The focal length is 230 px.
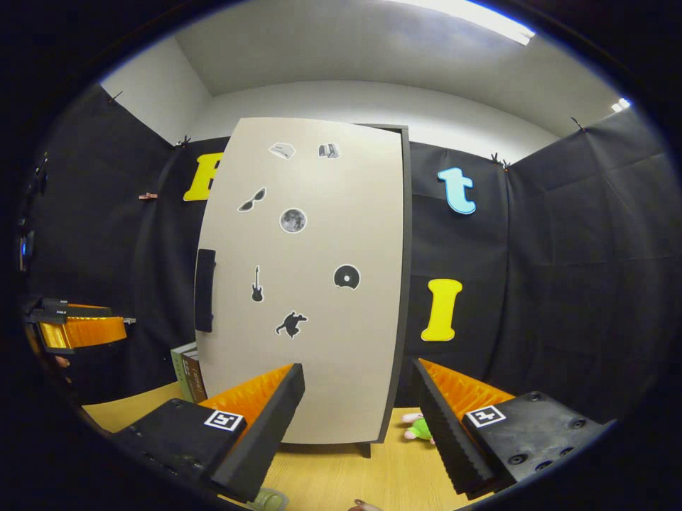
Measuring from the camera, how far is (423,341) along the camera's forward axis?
829 millimetres

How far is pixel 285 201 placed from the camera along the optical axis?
0.374 m

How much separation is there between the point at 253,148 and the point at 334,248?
0.277m

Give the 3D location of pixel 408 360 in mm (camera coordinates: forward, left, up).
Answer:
(823, -273, -490)

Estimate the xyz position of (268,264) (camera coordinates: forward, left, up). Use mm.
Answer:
(359, 119, -16)

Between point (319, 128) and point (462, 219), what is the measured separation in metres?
0.758

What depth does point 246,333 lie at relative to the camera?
0.340 m

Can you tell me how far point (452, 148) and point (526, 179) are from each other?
42.4cm

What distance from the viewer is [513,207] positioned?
852 millimetres

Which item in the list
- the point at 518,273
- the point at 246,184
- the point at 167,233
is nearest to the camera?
the point at 246,184

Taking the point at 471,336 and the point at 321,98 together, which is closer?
the point at 471,336

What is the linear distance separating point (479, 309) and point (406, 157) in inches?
31.66

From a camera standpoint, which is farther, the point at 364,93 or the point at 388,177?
the point at 364,93

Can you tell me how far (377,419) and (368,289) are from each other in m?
0.291

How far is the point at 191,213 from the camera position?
3.004ft

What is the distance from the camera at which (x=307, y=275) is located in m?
0.360

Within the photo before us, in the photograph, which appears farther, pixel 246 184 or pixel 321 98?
pixel 321 98

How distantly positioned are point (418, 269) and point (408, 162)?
0.568 m

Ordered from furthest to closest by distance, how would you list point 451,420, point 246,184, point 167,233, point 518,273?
1. point 167,233
2. point 518,273
3. point 246,184
4. point 451,420

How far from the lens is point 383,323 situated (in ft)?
1.129

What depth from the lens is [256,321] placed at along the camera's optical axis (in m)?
0.345

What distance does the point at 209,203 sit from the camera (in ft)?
1.177

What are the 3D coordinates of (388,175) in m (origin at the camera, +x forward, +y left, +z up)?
(0.388, -0.085, 0.166)
